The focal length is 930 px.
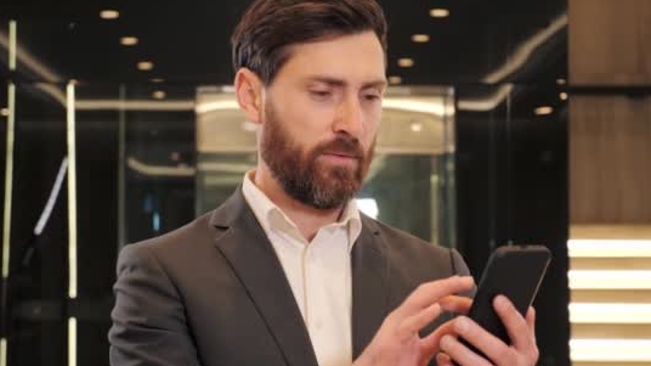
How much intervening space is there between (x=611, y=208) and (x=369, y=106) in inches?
204

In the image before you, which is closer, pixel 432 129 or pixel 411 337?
pixel 411 337

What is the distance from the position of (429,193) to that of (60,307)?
1999 mm

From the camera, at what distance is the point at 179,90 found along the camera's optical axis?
4.88 metres

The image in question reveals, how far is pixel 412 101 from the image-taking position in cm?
491

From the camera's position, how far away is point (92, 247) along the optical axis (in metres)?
4.80

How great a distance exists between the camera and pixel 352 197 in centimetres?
149

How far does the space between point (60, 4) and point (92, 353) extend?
1.80m

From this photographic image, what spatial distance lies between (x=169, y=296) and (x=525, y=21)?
3875mm

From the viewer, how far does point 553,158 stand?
4.94 m

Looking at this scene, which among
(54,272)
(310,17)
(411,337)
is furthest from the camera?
(54,272)

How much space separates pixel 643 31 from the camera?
6.29 meters

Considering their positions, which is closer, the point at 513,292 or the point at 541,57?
the point at 513,292

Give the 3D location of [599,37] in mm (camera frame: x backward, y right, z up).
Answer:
(-6261, 1858, 989)

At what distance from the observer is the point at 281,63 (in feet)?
4.78

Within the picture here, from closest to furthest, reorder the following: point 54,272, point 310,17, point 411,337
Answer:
point 411,337, point 310,17, point 54,272

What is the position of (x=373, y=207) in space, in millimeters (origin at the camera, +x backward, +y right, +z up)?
(-4828, 250, -127)

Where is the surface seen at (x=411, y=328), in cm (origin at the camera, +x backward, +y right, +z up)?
(-121, 11, -19)

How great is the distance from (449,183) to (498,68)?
0.66 metres

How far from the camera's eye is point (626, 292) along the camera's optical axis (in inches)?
210

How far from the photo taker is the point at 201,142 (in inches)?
193

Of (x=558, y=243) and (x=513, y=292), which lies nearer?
(x=513, y=292)

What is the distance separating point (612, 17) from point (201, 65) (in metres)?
3.01
